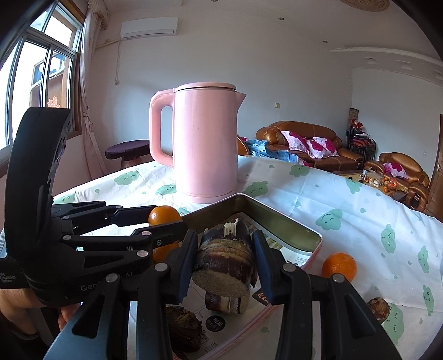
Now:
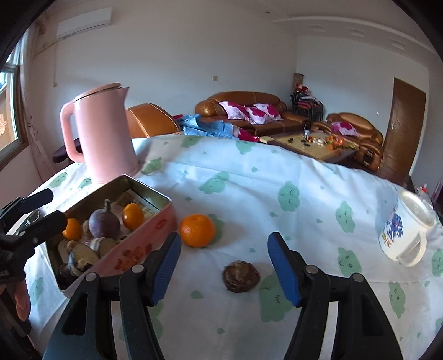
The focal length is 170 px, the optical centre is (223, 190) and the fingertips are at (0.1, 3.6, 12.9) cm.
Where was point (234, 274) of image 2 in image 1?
[378, 310]
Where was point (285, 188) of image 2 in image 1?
[386, 231]
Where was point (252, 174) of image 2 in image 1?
[360, 214]
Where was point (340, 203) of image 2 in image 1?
[421, 247]
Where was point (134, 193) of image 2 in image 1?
[248, 217]
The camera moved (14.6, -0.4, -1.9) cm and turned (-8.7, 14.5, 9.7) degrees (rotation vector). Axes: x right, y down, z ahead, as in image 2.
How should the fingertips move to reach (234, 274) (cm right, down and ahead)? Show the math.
Match in image 1: (378, 310)
Lens distortion: too large to triangulate
Depth: about 16.4 cm
Right of the camera: about 1.1 cm
Down from the camera: about 8.9 cm
Offset = (right, down, depth) - fingertips = (1.1, 8.9, 16.4) - (0.1, 3.6, 12.9) = (1.0, 5.3, 3.5) cm
Between the fingers? no
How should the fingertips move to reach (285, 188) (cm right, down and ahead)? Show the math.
Match in image 1: (386, 231)
Lens distortion: too large to triangulate
Depth: about 31.4 cm
Right of the camera: about 12.0 cm
Down from the camera: about -0.5 cm
Offset = (right, down, depth) - fingertips = (12.0, -0.5, 31.4) - (0.1, 3.6, 12.9) = (11.9, -4.1, 18.5) cm
Between the fingers? no
